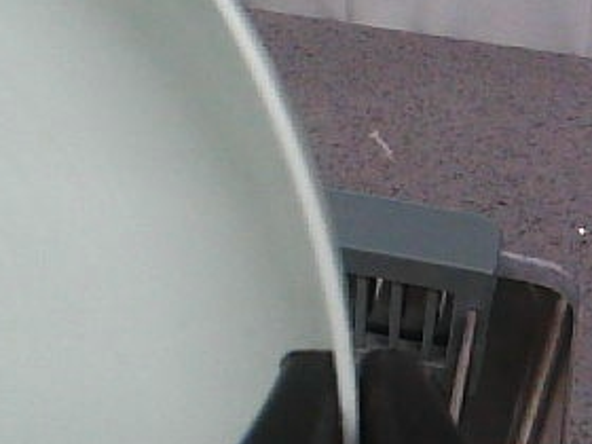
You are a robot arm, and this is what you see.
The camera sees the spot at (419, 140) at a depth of 0.543m.
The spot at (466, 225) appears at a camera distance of 0.490m.
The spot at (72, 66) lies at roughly 0.145m from the camera.
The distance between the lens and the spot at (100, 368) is 0.148m.
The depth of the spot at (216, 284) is 0.140m.
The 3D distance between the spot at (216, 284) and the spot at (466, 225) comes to 0.361m.
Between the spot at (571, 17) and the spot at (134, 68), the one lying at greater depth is the spot at (571, 17).
